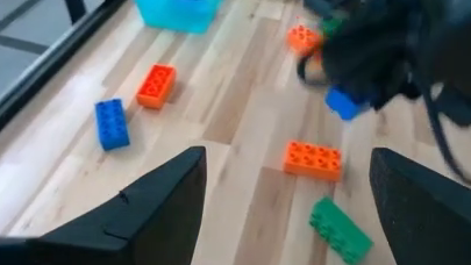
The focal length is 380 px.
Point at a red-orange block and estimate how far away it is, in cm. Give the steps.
Pixel: (154, 93)
Endpoints: (145, 80), (170, 92)
Span in the image = √((170 − 145)² + (92 − 80)²) = 28 px
Real span ≈ 3.6 cm
Depth = focal length × real span / span in the image = 380 × 3.6 / 28 = 48.9 cm
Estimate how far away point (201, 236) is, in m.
0.375
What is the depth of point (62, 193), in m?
0.399
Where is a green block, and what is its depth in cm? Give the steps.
Pixel: (344, 236)
Endpoints: (315, 206), (363, 257)
Span in the image = √((363 − 315)² + (257 − 206)²) = 70 px
Real span ≈ 6.4 cm
Depth = focal length × real span / span in the image = 380 × 6.4 / 70 = 34.7 cm
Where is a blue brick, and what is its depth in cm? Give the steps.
Pixel: (109, 108)
Endpoints: (98, 126), (125, 122)
Span in the image = √((125 − 98)² + (126 − 122)²) = 27 px
Real span ≈ 3.2 cm
Depth = focal length × real span / span in the image = 380 × 3.2 / 27 = 45.0 cm
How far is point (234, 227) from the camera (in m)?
0.384
